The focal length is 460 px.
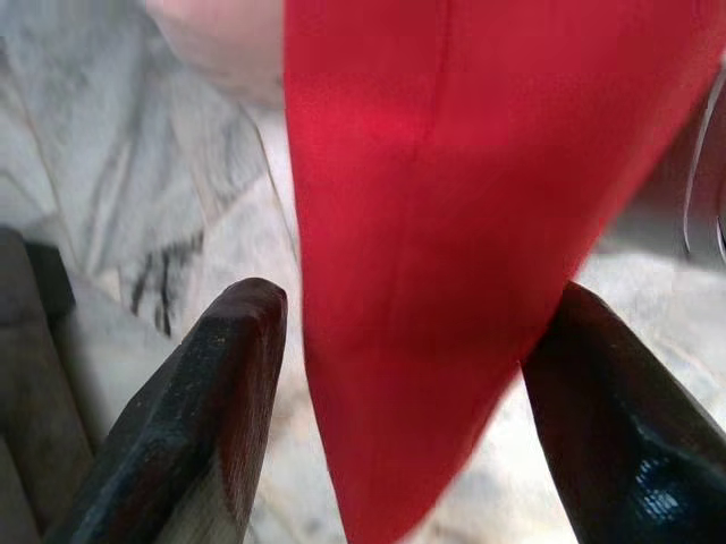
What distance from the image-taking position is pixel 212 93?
750 millimetres

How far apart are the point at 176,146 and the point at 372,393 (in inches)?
31.21

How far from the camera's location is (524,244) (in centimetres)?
6.7

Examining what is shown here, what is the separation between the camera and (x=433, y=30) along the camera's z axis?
0.208 feet

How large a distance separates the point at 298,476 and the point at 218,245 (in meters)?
0.404

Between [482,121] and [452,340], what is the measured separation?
3.4 centimetres

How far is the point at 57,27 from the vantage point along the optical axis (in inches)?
31.88

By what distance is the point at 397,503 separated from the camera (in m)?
0.095

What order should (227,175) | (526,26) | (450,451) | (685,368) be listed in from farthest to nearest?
(227,175), (685,368), (450,451), (526,26)

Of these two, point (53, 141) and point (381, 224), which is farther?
point (53, 141)

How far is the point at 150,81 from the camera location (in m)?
0.777

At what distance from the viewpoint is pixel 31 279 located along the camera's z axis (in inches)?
29.89

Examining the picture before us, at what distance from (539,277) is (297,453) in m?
0.760

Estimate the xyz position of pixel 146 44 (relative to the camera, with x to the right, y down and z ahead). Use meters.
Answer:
(-0.369, -0.387, 0.776)

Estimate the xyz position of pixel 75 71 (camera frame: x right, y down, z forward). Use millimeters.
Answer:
(-509, -355, 808)

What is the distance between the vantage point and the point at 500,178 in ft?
0.216

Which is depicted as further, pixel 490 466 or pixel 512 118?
pixel 490 466
